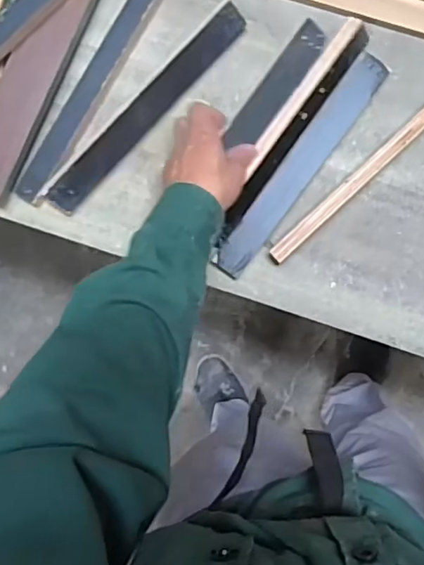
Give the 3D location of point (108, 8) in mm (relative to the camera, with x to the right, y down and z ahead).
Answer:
(-111, -312, 649)

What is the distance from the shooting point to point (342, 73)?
2.005 ft

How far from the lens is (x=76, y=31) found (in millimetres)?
640

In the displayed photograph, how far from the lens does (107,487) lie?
362 millimetres

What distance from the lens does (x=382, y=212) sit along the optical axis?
0.616 meters

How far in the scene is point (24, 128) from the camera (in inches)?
25.21

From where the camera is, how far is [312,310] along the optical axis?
0.625 metres

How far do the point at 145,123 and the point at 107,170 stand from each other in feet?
0.221

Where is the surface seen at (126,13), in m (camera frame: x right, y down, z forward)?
(-0.091, -0.304, 0.640)

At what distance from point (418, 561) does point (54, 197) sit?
0.492 meters

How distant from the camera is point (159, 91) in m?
0.632

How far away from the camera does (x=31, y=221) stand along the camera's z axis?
0.665 metres

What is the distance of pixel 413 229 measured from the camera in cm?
61.4

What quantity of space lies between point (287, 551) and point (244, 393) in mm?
983

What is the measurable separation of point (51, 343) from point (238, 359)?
95.4 cm

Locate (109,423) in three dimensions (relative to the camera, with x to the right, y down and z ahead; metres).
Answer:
(-0.065, 0.093, 0.402)
